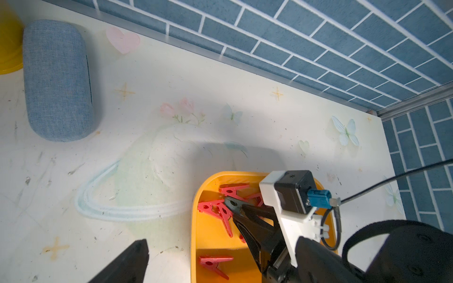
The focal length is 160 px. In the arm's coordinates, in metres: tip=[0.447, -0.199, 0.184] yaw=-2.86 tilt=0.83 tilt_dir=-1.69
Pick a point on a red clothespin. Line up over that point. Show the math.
Red clothespin: pixel (208, 261)
Where the gripper would land: (178, 215)
Offset right in the picture: about 0.049 m
Offset up in the picture: about -0.064 m
Picture right, in the arm's axes = (cos(yaw), sin(yaw)) = (cos(-2.86), sin(-2.86)) = (-0.961, -0.278)
Picture up, in the arm's axes = (-sin(yaw), cos(yaw)) = (0.278, -0.961)
Move = offset right * picture right + offset up * picture up = 0.049 * (-0.961, -0.278) + (-0.064) * (0.278, -0.961) = (-0.065, 0.048) m
New position = tip + move = (0.447, -0.199) + (-0.065, 0.048) = (0.382, -0.151) m
Length of the move = sqrt((-0.065)^2 + 0.048^2) = 0.081 m
Lined up to begin with (within 0.02 m)? 0.081 >= 0.02, so no
